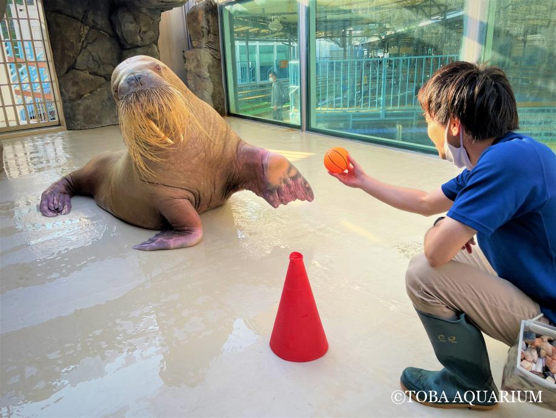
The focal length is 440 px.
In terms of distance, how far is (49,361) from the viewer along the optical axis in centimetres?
173

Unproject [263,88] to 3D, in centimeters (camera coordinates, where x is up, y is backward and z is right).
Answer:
(220, -799, -26)

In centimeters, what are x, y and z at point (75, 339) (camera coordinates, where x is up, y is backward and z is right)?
(-56, -186, -86)

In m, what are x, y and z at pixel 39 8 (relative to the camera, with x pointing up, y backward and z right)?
(3.49, -7.57, -4.14)

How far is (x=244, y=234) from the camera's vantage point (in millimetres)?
2920

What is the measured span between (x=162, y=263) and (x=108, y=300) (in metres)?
0.43

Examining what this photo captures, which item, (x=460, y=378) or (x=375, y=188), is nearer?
(x=460, y=378)

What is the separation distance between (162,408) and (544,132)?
4203 millimetres

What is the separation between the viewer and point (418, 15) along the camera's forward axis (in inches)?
193

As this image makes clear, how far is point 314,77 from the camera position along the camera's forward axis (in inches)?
258

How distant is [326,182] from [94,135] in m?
4.95

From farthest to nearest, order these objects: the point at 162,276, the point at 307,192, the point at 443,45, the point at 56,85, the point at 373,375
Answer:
the point at 56,85 > the point at 443,45 > the point at 307,192 > the point at 162,276 > the point at 373,375

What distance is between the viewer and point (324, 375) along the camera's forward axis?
1.58 meters

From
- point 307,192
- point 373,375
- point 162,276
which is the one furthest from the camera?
point 307,192

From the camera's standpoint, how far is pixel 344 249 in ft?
8.52

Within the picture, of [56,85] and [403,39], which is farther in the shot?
[56,85]

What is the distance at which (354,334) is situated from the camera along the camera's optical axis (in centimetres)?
180

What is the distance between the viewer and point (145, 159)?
277cm

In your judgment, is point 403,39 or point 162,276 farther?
point 403,39

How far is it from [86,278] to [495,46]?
415 centimetres

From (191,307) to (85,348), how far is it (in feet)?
1.56

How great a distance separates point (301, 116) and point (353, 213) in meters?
4.01

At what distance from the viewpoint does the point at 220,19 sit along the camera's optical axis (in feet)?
28.6
